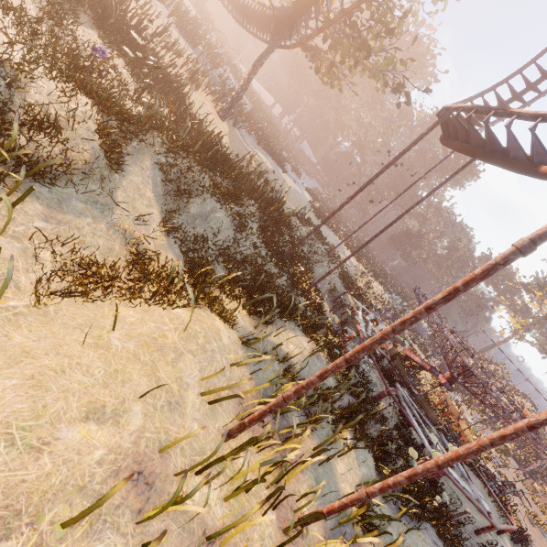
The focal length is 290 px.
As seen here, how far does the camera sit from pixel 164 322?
6068 mm

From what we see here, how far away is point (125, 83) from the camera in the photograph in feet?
34.7

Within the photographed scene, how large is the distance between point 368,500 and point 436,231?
79590 mm

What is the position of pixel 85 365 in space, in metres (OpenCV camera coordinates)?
(-2.73, 1.33, 4.24)

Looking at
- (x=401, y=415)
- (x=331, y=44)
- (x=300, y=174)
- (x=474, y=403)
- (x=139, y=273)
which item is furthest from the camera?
(x=300, y=174)

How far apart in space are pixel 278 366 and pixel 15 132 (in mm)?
7927

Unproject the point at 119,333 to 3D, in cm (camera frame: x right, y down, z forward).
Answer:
(-276, 107, 523)

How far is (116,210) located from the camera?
729 centimetres

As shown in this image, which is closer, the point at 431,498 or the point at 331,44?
the point at 431,498

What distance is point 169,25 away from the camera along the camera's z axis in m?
17.5

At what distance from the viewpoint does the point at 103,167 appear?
24.0 ft

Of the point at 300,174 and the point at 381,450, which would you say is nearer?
the point at 381,450

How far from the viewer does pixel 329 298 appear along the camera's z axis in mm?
18043

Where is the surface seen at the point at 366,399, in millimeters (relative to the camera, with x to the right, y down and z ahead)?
(3632, 4934, 11630)

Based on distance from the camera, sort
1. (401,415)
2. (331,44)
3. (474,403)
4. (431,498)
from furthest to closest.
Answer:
1. (474,403)
2. (331,44)
3. (401,415)
4. (431,498)

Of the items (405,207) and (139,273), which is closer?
(139,273)

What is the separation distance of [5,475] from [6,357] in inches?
59.6

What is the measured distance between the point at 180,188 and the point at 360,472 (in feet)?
34.7

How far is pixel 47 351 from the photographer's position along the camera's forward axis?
4.14m

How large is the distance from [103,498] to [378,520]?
8.26 m

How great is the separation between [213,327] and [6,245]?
160 inches

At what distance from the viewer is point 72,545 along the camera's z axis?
9.22ft

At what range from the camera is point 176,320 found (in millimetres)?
6281
